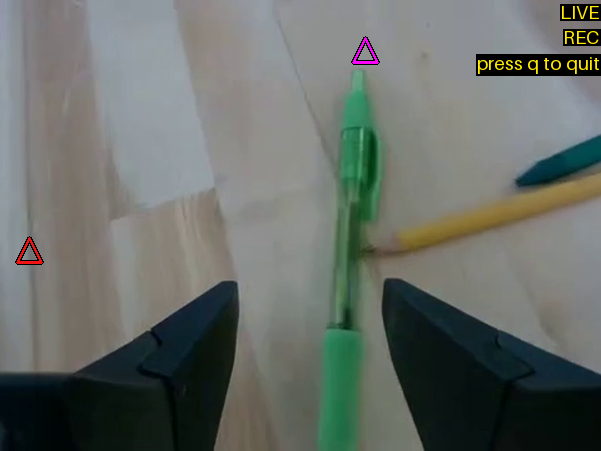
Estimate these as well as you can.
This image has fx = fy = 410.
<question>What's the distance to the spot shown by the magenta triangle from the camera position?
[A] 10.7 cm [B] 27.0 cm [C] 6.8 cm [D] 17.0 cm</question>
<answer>D</answer>
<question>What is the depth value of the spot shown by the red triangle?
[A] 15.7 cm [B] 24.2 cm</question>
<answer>A</answer>
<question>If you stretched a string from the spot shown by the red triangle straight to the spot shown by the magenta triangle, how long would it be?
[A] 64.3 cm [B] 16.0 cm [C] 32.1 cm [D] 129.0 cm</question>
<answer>B</answer>
